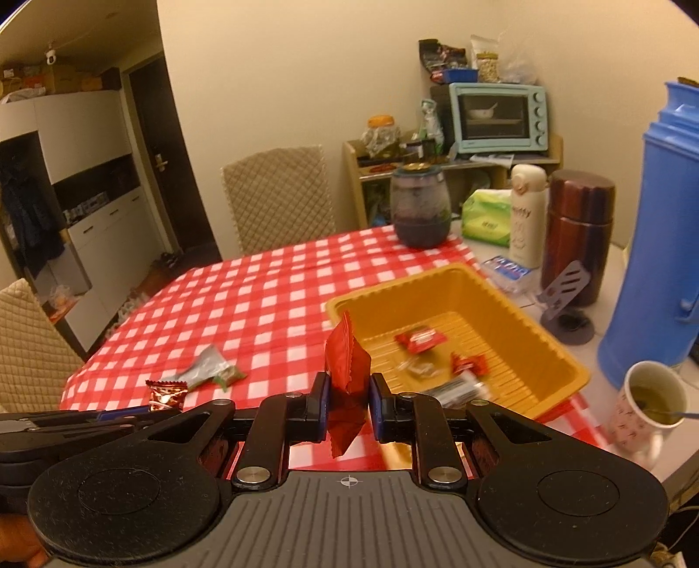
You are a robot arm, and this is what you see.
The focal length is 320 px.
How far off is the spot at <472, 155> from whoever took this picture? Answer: Roughly 45.0in.
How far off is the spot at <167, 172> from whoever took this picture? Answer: Roughly 107.9in.
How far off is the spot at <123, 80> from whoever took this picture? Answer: Roughly 80.9in.
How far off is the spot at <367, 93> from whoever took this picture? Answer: Roughly 49.2in.
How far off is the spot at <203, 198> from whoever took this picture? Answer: Roughly 57.1in.
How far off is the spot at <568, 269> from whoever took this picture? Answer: Roughly 14.9in.
